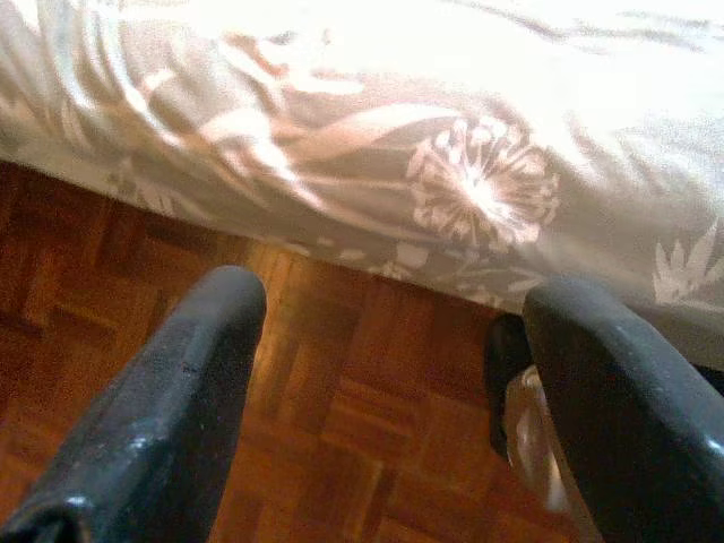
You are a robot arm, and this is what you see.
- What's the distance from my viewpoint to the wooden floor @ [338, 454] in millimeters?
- Approx. 707 mm.
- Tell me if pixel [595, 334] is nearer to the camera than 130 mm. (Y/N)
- Y.
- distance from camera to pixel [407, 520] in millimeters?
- Approx. 702 mm.
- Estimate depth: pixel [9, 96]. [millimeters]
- Approx. 279 mm.
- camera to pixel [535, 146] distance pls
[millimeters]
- Approx. 224 mm.
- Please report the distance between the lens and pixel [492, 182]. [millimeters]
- Approx. 235 mm.
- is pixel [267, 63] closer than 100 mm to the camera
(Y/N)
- N.
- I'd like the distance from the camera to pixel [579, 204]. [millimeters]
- Approx. 229 mm.
